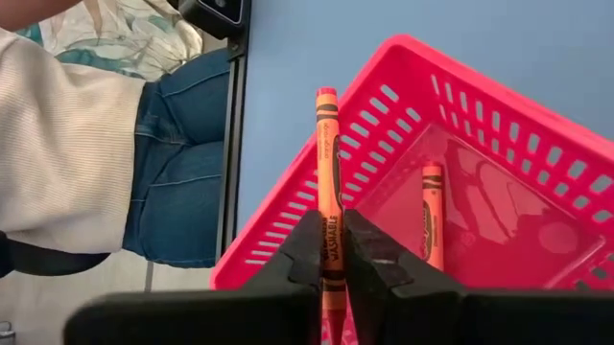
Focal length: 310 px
| forward gap from the gripper tips along the tool axis to the red basket near (500,125) | 1.3 cm. |
| left or right from the fingertips to the red basket near (500,125) | Right. |
| the orange-red crayon near (329,163) in-plane TCP correction | Left 0.3 cm / up 2.2 cm. |
